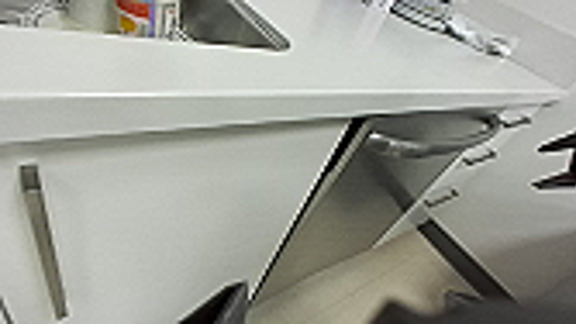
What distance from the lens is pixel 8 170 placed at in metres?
0.269

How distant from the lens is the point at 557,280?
3.962ft

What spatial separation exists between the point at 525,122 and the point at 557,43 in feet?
0.984

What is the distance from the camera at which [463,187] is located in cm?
143.6

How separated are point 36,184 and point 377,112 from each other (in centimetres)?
41.3

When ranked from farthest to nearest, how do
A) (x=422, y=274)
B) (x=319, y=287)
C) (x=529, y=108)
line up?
(x=422, y=274) → (x=319, y=287) → (x=529, y=108)

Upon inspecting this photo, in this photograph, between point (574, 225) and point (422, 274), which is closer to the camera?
point (574, 225)

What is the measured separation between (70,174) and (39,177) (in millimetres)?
33

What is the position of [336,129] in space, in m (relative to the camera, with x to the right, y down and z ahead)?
(0.078, -0.053, 0.507)

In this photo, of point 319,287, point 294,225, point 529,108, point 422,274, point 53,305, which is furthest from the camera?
point 422,274

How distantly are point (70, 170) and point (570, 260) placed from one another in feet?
5.177

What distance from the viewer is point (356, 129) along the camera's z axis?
0.523 m

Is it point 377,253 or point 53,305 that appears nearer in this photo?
point 53,305

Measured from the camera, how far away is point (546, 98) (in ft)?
3.079

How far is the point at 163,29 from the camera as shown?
1.683 ft

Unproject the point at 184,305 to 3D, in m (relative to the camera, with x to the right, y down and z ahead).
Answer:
(-0.223, 0.309, 0.675)

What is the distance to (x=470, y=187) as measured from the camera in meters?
1.413

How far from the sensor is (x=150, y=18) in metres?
0.490

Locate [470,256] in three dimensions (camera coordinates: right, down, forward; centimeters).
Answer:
(85.4, 44.4, 145.6)

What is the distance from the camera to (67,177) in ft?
0.992

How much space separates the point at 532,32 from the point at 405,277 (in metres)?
1.075

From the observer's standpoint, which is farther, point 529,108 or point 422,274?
point 422,274

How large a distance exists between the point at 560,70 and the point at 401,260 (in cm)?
95.8
